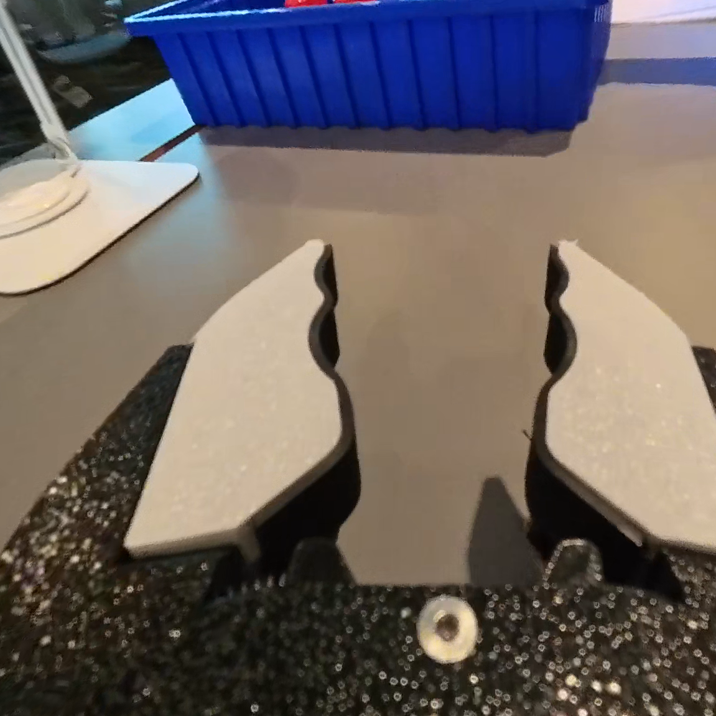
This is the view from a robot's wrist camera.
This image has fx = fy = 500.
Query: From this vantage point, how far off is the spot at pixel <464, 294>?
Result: 9.9 in.
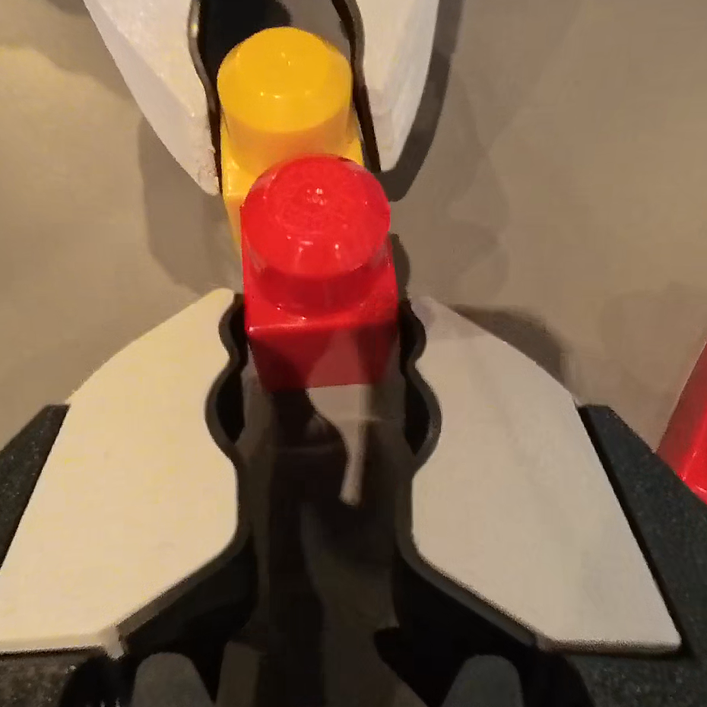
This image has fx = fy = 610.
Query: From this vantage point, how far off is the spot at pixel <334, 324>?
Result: 4.5 in.
